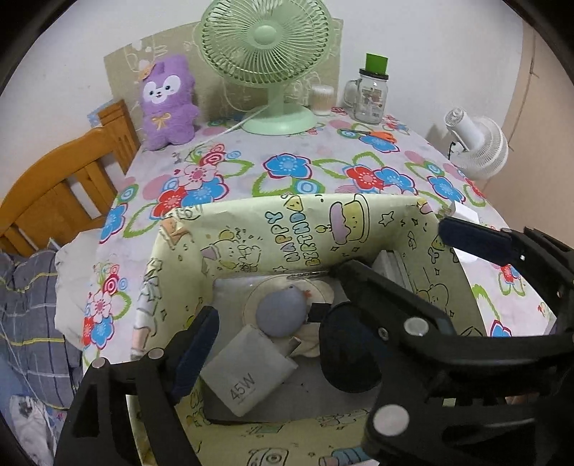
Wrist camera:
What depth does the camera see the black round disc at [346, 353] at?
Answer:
6 inches.
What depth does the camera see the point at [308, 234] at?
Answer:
6 inches.
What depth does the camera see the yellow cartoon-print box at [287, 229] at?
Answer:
6 inches.
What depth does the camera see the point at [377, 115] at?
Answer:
17 inches.
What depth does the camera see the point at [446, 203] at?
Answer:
11 inches.
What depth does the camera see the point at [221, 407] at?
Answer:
5 inches.
